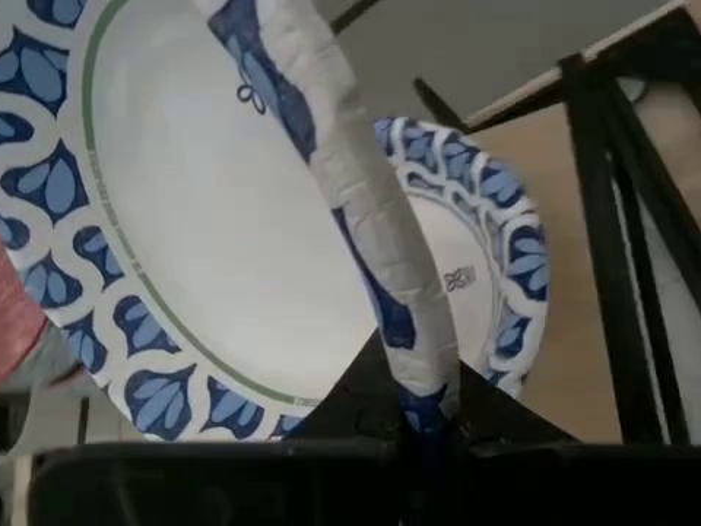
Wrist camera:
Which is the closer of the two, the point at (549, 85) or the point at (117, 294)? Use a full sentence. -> Between the point at (549, 85) and the point at (117, 294), the lens is nearest to the point at (117, 294).
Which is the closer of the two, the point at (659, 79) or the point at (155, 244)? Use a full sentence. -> Between the point at (659, 79) and the point at (155, 244), the lens is nearest to the point at (155, 244).
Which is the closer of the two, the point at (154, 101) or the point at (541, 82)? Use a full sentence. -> Between the point at (154, 101) and the point at (541, 82), the lens is nearest to the point at (154, 101).
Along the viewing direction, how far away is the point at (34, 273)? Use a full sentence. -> The z-distance from the camera to the point at (34, 273) is 6.4 inches.
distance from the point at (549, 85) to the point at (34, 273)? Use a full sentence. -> In the real scene, the point at (549, 85) and the point at (34, 273) are separated by 15.5 inches, point to point.
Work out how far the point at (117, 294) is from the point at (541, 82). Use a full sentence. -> The distance from the point at (117, 294) to the point at (541, 82) is 14.7 inches.
